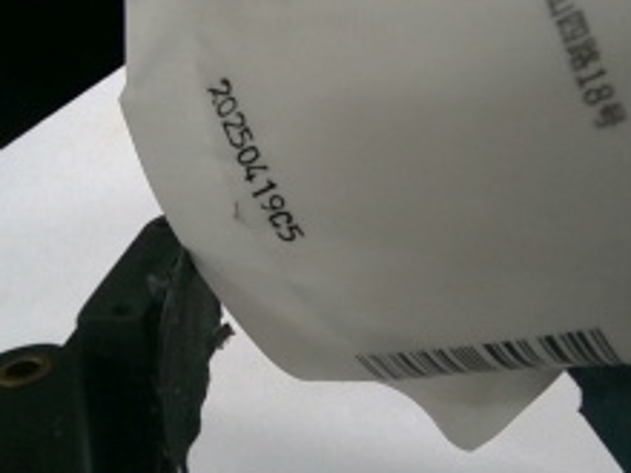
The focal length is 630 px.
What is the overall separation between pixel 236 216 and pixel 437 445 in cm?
11.5

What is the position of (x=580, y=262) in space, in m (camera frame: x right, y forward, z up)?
(0.027, 0.063, -0.003)

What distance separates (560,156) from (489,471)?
110 millimetres

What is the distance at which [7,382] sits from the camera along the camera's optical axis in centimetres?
6.8

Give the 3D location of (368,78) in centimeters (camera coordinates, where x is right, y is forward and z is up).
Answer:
(0.5, 6.2, 1.6)

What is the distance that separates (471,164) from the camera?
0.206 feet

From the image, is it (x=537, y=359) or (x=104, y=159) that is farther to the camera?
(x=104, y=159)

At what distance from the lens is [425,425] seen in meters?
0.171

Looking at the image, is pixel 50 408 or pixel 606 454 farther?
pixel 606 454

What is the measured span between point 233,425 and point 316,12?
0.498 feet

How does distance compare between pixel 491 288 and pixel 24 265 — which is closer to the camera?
pixel 491 288

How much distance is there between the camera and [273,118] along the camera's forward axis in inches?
2.63

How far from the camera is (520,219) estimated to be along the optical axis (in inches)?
2.41

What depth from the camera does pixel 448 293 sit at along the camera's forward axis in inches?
2.70

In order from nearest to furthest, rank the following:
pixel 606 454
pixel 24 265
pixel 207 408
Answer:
1. pixel 606 454
2. pixel 207 408
3. pixel 24 265

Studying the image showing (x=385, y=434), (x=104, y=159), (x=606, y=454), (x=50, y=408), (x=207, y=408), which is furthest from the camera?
(x=104, y=159)

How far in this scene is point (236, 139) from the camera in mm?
70

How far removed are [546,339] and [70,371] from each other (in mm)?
52

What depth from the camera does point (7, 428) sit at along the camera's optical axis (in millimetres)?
61

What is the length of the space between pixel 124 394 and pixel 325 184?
0.117ft

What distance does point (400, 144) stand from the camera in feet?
0.220

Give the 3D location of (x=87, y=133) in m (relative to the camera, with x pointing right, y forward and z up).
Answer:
(-0.143, 0.392, 0.065)
